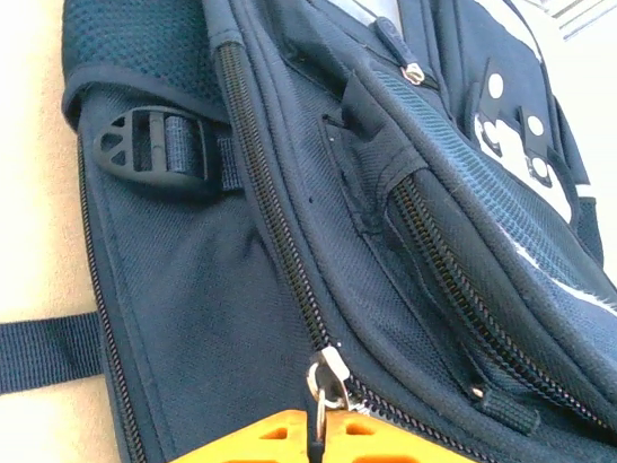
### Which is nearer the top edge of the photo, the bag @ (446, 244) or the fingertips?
The bag @ (446, 244) is closer to the top edge than the fingertips.

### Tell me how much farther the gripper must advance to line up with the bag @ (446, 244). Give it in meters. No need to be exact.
Around 0.03 meters forward.

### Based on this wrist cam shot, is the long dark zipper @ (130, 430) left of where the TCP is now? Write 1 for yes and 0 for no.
1

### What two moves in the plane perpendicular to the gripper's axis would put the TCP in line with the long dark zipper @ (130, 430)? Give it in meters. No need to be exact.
You'd move 0.06 meters left and 0.03 meters down.

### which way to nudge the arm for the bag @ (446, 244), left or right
Going by the photo, right.

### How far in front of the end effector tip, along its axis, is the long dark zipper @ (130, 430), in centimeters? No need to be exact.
The long dark zipper @ (130, 430): 3 centimeters.

